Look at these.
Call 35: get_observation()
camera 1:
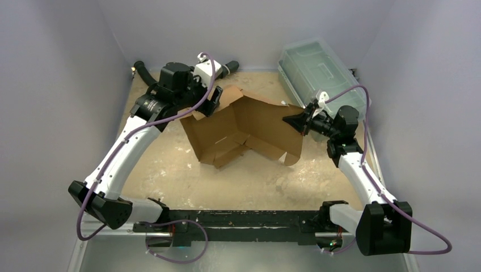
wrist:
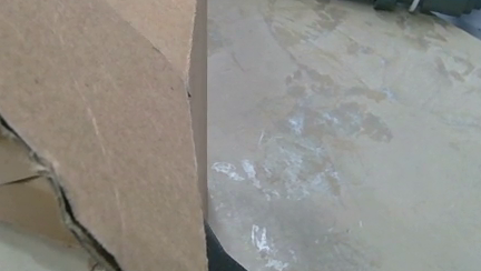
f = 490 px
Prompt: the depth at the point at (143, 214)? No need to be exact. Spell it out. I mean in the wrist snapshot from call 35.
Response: Seven centimetres.

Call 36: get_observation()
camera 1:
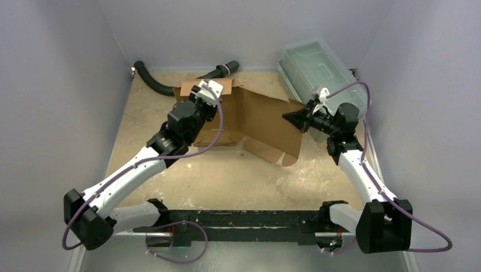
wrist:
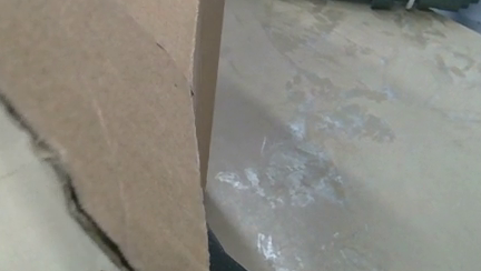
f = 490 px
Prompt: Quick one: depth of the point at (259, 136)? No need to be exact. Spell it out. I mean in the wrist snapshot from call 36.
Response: Forty-eight centimetres.

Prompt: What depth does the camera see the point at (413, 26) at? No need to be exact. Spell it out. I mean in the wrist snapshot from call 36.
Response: Fifty-seven centimetres.

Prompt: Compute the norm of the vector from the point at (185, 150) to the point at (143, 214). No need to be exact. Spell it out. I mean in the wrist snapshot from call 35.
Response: Two centimetres.

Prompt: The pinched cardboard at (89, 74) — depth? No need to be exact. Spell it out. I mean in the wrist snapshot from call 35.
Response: Seven centimetres.

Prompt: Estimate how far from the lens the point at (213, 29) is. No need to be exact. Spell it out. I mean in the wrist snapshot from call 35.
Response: Fifty-nine centimetres.

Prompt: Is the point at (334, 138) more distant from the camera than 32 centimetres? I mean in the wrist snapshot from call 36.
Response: Yes.

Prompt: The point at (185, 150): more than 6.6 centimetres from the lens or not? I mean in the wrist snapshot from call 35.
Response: Yes.

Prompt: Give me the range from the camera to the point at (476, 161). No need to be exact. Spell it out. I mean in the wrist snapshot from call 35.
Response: Forty-five centimetres.

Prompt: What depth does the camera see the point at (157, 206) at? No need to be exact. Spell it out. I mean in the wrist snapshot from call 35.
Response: Seven centimetres.

